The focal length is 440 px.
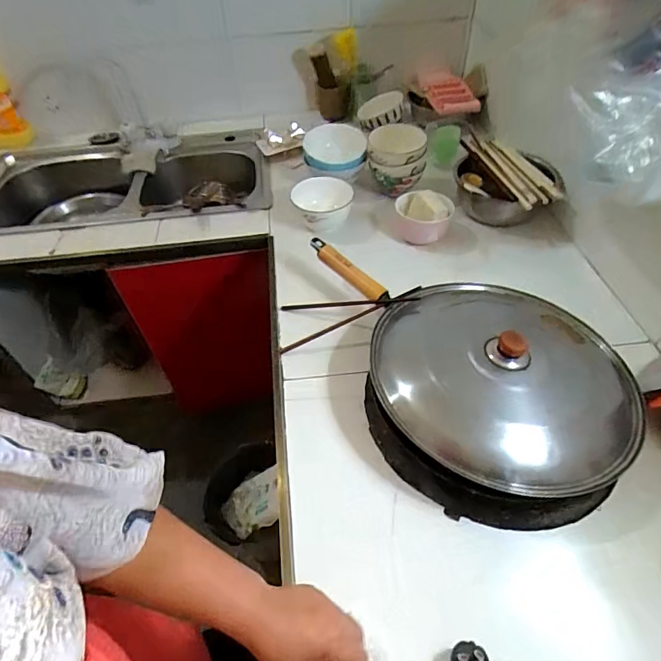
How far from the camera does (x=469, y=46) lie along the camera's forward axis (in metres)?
1.131

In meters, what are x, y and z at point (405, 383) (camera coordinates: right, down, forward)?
(0.113, 0.080, 0.672)

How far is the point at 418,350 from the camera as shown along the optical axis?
26.03 inches

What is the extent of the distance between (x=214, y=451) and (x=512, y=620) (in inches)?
35.68

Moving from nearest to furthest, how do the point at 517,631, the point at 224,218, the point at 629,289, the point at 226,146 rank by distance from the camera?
1. the point at 517,631
2. the point at 629,289
3. the point at 224,218
4. the point at 226,146

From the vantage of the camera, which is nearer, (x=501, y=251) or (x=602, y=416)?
(x=602, y=416)

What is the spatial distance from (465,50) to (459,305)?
0.856 metres

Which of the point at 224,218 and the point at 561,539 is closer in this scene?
the point at 561,539

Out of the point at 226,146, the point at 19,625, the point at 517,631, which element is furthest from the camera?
the point at 226,146

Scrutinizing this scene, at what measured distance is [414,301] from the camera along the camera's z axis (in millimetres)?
682

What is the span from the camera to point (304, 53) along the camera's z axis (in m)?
1.053

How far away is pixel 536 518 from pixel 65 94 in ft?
4.579

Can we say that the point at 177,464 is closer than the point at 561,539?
No

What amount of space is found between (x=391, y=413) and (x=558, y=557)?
0.823ft

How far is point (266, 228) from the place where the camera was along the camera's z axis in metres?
0.944

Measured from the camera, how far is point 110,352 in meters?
1.451

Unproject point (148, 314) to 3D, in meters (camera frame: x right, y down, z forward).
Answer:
(-0.447, -0.040, 1.063)

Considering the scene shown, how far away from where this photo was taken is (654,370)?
60.7 cm

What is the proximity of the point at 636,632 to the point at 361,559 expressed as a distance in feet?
0.984

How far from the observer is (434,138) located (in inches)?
39.70

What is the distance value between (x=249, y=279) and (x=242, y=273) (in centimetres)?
2.4

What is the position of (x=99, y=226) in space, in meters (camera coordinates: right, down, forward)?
(-0.512, -0.232, 0.957)

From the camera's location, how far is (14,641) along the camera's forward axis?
0.201 m
